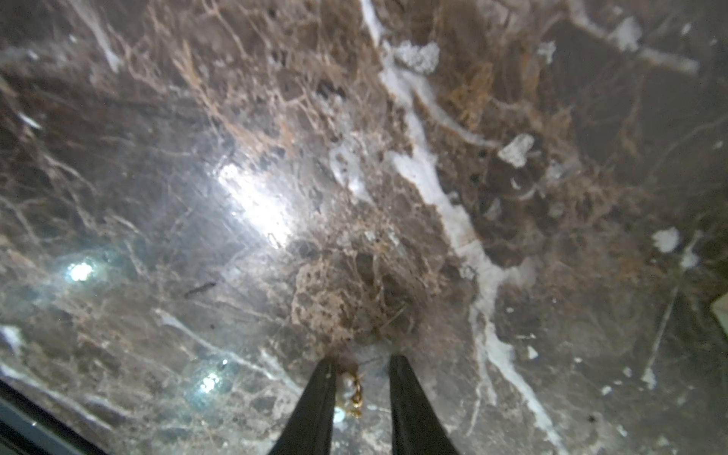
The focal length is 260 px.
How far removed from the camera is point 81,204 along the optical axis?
78mm

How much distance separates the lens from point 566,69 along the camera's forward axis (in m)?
0.072

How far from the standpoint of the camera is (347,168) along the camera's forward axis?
7.8cm

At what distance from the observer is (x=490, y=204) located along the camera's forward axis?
0.269ft

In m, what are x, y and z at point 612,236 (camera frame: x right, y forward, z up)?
(0.085, 0.086, -0.003)

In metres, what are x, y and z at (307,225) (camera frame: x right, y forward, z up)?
(-0.018, 0.082, 0.000)

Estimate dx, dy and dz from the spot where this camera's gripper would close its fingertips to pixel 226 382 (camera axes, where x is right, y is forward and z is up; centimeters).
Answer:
(-5.3, 0.2, -0.5)

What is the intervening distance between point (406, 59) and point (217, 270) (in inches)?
3.33

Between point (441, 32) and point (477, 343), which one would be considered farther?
point (477, 343)

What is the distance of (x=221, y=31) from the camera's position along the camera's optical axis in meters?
0.068

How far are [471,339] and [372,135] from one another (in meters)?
0.077

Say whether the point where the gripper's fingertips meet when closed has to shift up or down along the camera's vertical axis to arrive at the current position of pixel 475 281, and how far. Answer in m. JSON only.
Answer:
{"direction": "up", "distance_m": 0.033}

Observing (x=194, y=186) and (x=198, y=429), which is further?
(x=198, y=429)

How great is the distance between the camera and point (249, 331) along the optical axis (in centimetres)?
9.2

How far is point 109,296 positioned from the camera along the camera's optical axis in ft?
0.285

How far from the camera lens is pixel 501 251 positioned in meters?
0.086

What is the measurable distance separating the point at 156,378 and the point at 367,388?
0.080 m

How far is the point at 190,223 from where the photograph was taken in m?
0.081

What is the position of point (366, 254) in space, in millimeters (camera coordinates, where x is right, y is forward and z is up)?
(1, 85, -9)

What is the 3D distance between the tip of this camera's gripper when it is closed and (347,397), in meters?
0.015

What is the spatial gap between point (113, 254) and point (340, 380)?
8.8 cm

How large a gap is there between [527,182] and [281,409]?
119 millimetres

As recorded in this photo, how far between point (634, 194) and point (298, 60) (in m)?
0.112

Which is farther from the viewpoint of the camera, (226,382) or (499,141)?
(226,382)

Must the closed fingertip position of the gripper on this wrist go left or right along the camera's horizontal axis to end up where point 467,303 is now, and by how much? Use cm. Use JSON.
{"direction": "right", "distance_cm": 3.7}
